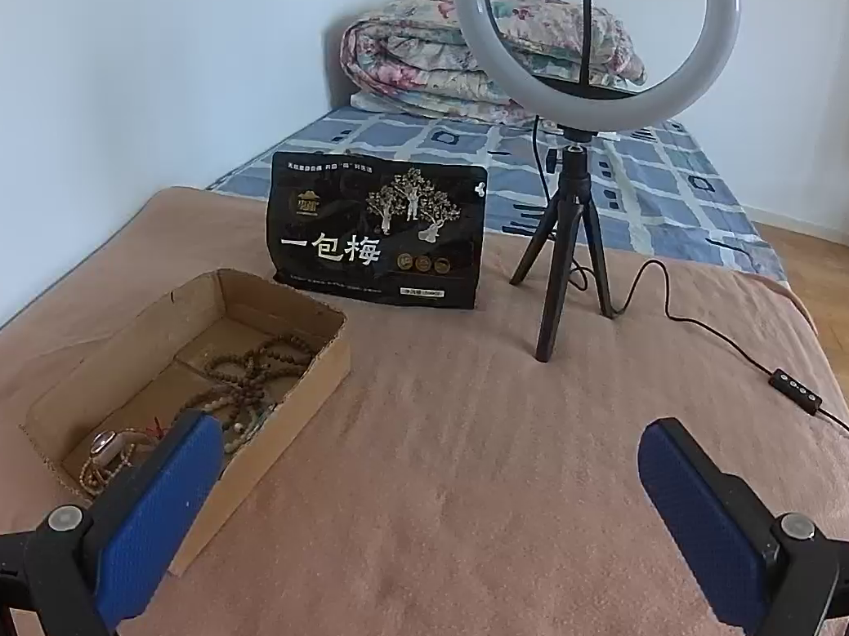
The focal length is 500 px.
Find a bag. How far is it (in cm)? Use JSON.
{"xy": [377, 233], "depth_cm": 52.8}
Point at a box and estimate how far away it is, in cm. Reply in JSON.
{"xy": [300, 396], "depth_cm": 36.1}
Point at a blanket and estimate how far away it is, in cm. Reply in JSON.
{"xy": [463, 478], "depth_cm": 35.8}
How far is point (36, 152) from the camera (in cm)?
47.1
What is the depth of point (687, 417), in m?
0.406
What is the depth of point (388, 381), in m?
0.442
